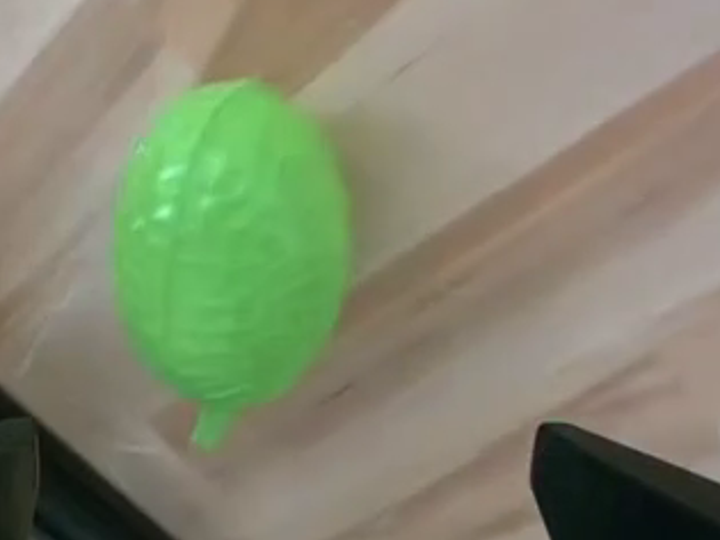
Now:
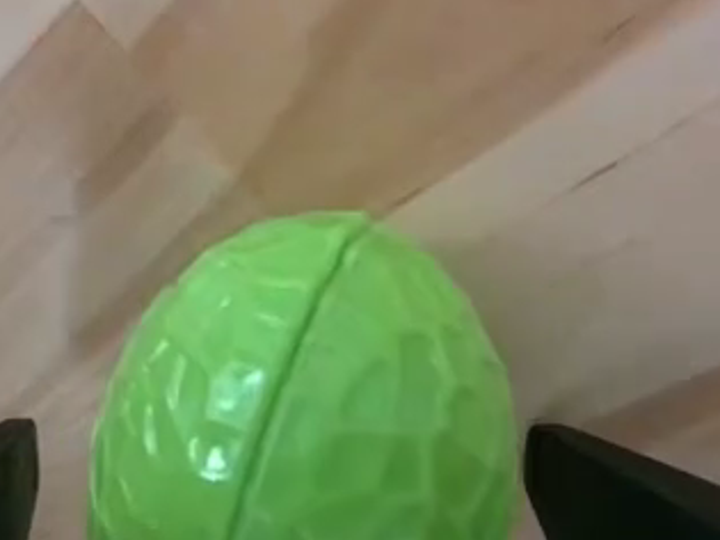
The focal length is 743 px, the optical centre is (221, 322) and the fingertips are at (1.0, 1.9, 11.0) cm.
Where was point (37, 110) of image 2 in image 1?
[87, 39]
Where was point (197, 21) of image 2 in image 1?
out of view
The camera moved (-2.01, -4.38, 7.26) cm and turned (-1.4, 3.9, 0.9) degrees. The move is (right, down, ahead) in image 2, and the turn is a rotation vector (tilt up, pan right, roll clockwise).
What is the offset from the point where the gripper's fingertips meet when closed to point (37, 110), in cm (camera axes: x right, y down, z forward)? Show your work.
In image 1: (87, 39)
Lens distortion: small
With the camera's turn undone = (87, 39) rotated by (1.4, -3.9, -0.9) degrees = (28, 16)
Parallax in y = 16 - 110 = -94 px
Pixels from centre = 16 - 322 = -306 px
Depth = (focal length * move down - pixels from centre * move ahead) / parallax = (743 * (-4.38) - (-306) * 7.26) / (-94) = (-3254.34 - (-2221.56)) / (-94) = -1032.78 / (-94) = 11.0 cm
Right of the camera = (x - centre x) * depth / focal length = (37 - 221) * 11.0 / 743 = -2.7 cm
Down from the camera = (y - centre y) * depth / focal length = (110 - 322) * 11.0 / 743 = -3.1 cm
Offset = (right, down, depth) - fingertips = (-2.7, -3.1, 11.0) - (1.0, 1.9, 11.0) = (-3.7, -5.0, 0.0) cm
Between the fingers? no
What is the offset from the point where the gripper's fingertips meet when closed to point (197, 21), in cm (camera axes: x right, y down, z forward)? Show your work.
In image 1: out of view, so can't triangulate
Depth by eye: about 9.8 cm
Right of the camera = (x - centre x) * depth / focal length = (197 - 221) * 9.8 / 743 = -0.3 cm
Down from the camera = (y - centre y) * depth / focal length = (21 - 322) * 9.8 / 743 = -4.0 cm
Offset = (right, down, depth) - fingertips = (-0.3, -4.0, 9.8) - (1.0, 1.9, 11.0) = (-1.3, -5.9, -1.2) cm
Between the fingers? no
